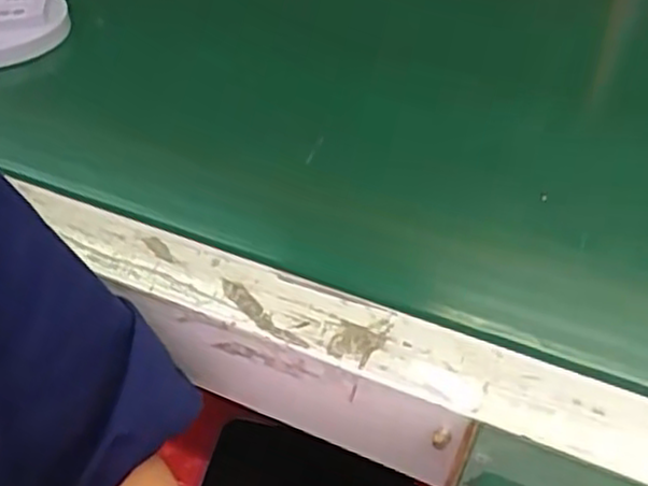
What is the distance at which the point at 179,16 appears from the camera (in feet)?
2.712

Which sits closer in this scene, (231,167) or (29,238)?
(29,238)

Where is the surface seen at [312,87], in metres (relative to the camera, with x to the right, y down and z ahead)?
(-0.011, -0.157, 0.780)

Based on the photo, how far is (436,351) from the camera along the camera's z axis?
33.1 cm

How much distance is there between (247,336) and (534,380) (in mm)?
120

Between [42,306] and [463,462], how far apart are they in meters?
0.166

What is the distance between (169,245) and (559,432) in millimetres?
193

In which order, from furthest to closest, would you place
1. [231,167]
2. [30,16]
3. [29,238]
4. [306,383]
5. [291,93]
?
[231,167], [291,93], [30,16], [306,383], [29,238]

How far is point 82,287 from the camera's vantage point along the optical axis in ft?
1.021

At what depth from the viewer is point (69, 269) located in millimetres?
306

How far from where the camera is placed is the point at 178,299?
13.74 inches

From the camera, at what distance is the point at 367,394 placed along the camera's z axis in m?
0.327

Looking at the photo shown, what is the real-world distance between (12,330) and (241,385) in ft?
0.419

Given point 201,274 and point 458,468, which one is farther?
point 201,274

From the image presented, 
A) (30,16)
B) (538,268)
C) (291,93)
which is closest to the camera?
(30,16)

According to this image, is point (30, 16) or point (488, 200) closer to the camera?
point (30, 16)

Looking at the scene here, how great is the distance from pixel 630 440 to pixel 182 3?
67.3 cm

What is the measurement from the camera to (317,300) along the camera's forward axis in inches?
13.69

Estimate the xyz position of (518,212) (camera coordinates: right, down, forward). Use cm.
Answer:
(15.2, -2.4, 61.9)

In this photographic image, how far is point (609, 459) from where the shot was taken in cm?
29.1

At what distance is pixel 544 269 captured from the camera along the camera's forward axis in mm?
661

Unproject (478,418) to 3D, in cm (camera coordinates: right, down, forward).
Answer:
(5.9, 6.8, 30.6)

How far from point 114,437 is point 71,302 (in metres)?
0.055
